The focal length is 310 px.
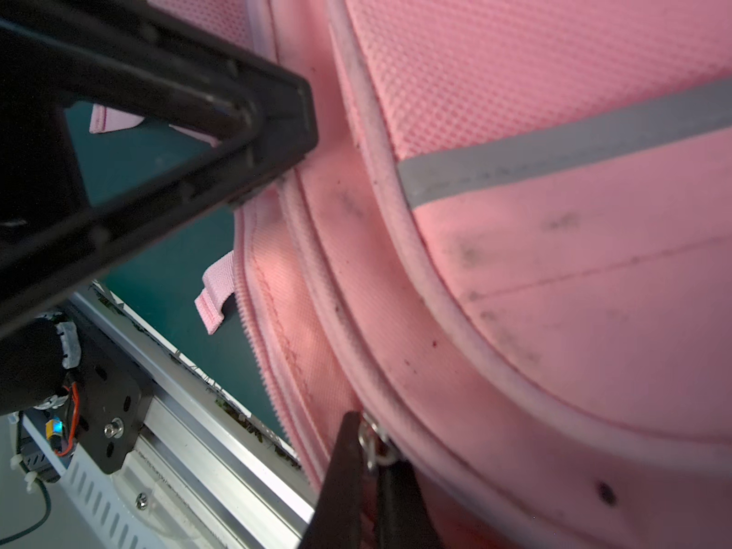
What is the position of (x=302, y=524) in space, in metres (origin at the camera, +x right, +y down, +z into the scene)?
(-0.037, 0.134, 0.179)

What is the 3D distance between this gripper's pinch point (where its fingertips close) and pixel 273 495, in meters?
0.128

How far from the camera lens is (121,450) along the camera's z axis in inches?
8.50

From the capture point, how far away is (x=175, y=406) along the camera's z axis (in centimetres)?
21.4

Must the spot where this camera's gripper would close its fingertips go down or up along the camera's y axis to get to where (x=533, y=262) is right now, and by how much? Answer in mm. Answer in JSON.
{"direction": "up", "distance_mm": 51}

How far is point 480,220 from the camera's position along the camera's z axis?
65mm

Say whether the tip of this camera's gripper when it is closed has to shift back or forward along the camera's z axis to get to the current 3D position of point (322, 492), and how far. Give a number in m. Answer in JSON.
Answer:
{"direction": "back", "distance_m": 0.027}

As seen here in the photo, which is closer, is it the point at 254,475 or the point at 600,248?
the point at 600,248

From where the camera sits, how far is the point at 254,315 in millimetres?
115

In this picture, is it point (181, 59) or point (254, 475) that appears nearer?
point (181, 59)

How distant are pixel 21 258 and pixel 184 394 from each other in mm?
190

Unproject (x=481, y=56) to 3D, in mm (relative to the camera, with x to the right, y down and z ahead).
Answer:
(23, -41, 62)

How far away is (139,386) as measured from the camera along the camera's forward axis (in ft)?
0.696

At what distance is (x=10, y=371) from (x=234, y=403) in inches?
6.26

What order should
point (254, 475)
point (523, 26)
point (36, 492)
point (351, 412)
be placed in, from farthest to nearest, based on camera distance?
point (36, 492), point (254, 475), point (351, 412), point (523, 26)

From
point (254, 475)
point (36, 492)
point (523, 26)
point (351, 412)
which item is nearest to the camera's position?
point (523, 26)

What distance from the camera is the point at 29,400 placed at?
21.7 centimetres

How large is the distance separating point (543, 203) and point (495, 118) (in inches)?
0.73

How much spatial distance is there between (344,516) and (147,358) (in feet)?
0.743

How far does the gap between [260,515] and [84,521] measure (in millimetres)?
164

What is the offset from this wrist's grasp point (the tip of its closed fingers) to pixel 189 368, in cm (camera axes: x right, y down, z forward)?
(-12.2, 1.4, 11.7)

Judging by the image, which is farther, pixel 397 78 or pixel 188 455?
pixel 188 455

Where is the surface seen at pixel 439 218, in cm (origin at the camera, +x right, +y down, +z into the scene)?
(1.6, -1.1, 6.7)

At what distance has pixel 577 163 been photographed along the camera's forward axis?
0.061m

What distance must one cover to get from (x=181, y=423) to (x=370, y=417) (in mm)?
188

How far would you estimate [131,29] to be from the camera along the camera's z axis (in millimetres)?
58

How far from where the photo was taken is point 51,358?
0.221 m
